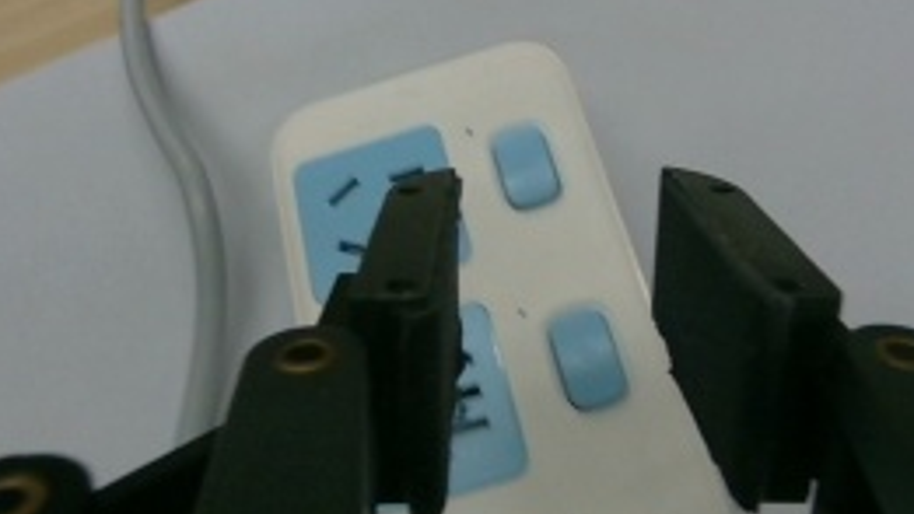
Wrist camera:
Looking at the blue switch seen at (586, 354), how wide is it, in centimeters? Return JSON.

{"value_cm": 1.1}

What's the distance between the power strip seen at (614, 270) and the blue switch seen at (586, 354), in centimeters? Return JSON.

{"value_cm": 1.8}

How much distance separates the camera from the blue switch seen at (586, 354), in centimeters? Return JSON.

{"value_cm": 14.4}

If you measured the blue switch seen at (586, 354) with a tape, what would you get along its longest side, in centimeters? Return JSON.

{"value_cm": 1.9}

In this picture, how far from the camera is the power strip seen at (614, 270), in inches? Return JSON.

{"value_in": 6.0}

